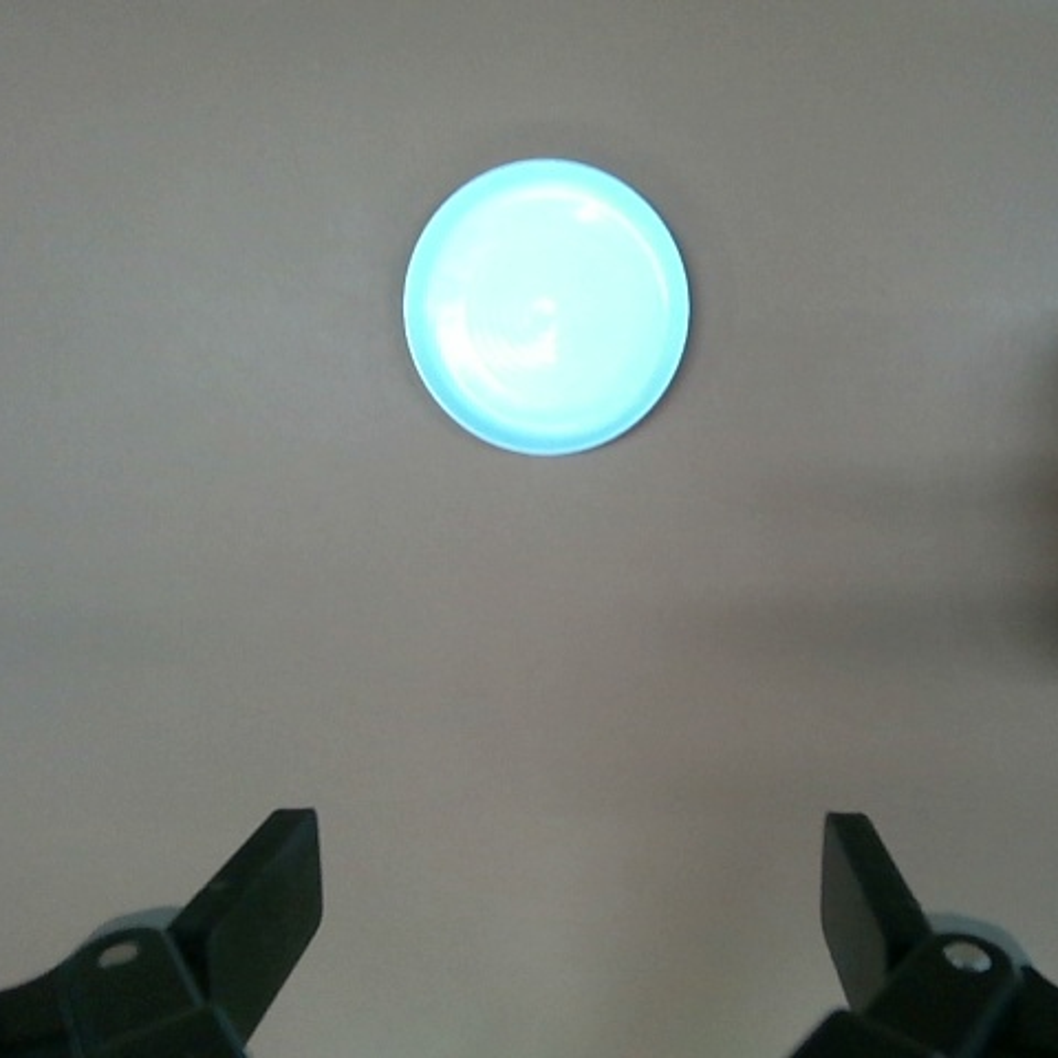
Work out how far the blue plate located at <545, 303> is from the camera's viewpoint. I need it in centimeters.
Somewhere near 56.5 cm.

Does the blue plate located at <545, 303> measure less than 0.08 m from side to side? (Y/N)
N.

